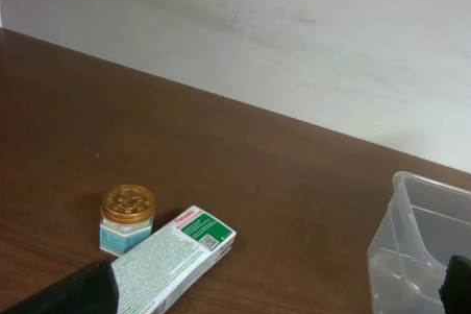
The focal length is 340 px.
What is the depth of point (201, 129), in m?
0.505
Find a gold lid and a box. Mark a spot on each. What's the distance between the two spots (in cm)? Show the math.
Gold lid: pixel (128, 202), depth ≈ 26.6 cm
Box: pixel (158, 269), depth ≈ 24.8 cm
Gap across the image ≈ 5.6 cm
Depth gap = 26.6 - 24.8 = 1.8 cm
Total distance = sqrt(gap across the image^2 + depth gap^2) = sqrt(5.6^2 + 1.8^2) = 5.9 cm
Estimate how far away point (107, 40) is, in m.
0.611
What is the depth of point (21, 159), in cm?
34.6
